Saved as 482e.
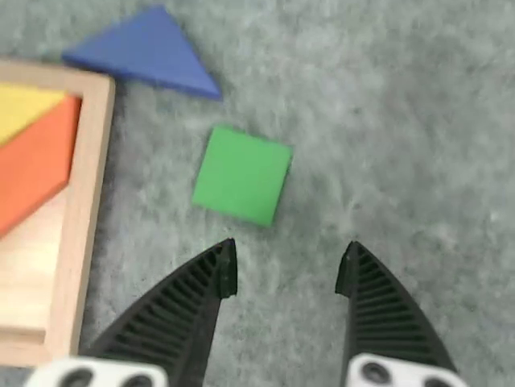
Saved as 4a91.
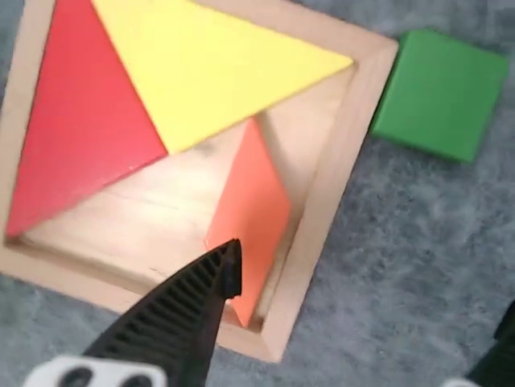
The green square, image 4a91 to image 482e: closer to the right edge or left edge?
Left edge
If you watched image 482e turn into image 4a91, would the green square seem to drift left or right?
Right
